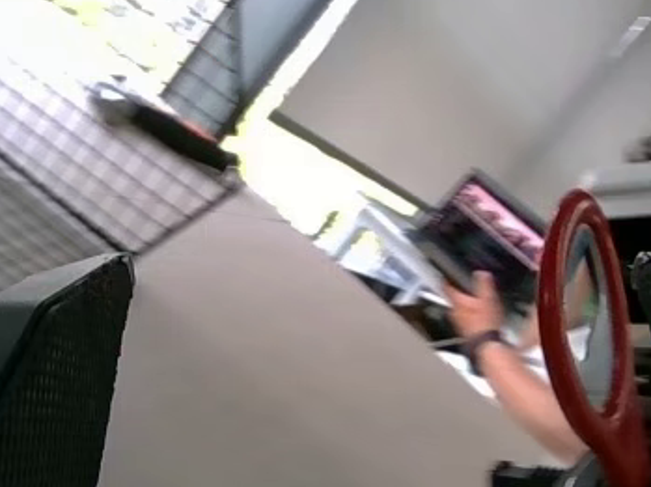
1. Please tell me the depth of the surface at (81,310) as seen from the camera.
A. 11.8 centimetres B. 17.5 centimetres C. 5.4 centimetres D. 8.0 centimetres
D. 8.0 centimetres
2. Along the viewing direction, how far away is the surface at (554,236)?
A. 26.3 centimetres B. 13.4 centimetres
B. 13.4 centimetres
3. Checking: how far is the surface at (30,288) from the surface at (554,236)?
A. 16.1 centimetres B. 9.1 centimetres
B. 9.1 centimetres
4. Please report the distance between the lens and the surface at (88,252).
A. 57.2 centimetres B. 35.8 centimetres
B. 35.8 centimetres
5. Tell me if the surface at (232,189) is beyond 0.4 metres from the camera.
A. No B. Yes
B. Yes
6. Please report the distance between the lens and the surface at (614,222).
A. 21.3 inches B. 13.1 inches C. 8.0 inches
C. 8.0 inches
